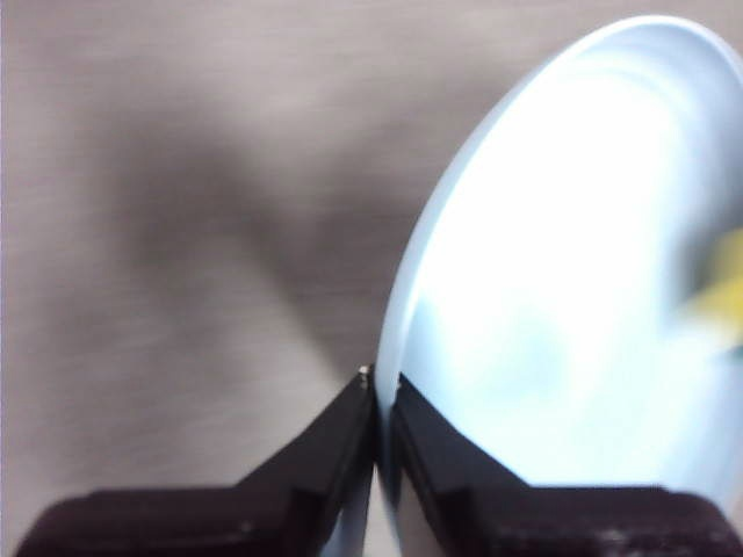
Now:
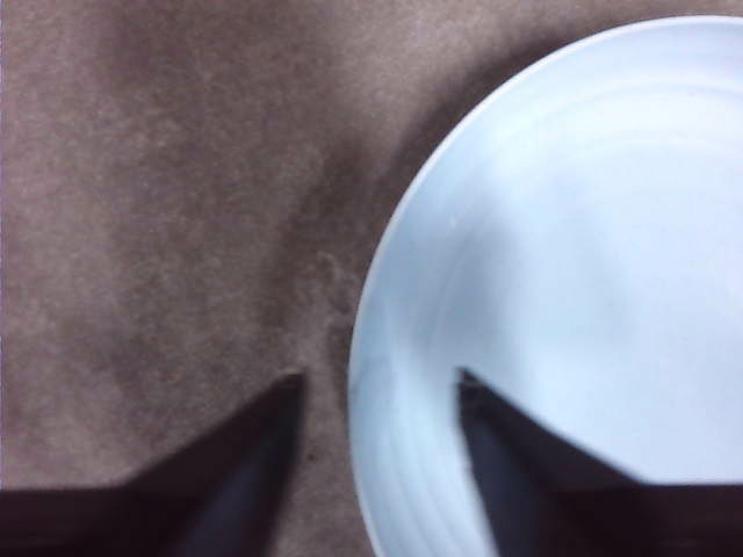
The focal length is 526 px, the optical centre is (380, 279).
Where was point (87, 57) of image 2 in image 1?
out of view
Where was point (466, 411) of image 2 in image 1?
on the gripper
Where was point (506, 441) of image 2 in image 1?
on the gripper
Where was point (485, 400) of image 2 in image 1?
on the gripper
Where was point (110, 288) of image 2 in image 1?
out of view
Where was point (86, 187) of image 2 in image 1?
out of view
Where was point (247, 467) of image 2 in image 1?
on the gripper
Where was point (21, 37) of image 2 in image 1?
out of view
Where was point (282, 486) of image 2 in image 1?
on the gripper
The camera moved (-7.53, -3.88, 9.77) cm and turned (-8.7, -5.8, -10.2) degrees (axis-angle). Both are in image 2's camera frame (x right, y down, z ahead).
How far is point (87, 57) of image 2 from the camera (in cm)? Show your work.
Match in image 1: out of view, so can't triangulate
Depth ≈ 16.1 cm
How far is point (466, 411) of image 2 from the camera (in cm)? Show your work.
Match in image 1: it moves with the camera, so can't triangulate
Depth ≈ 12.1 cm
